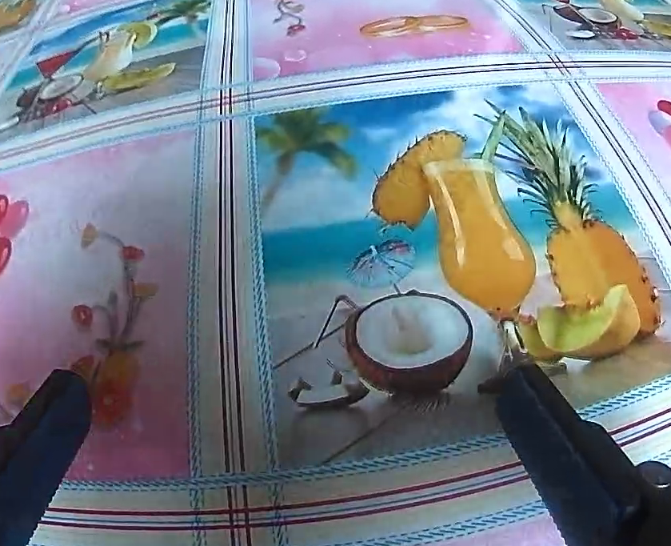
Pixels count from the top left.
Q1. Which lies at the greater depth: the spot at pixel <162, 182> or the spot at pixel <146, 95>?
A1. spot at pixel <146, 95>

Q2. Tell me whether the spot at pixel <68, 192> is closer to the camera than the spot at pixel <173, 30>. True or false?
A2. true

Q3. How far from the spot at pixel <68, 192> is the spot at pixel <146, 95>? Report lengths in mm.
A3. 60

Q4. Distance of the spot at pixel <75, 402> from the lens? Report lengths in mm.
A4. 94

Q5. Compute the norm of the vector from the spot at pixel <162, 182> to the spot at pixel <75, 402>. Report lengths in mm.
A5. 93

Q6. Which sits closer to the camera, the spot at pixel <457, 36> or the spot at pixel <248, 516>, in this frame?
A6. spot at pixel <248, 516>

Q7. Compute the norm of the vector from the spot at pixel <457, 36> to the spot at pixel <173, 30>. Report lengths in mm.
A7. 148

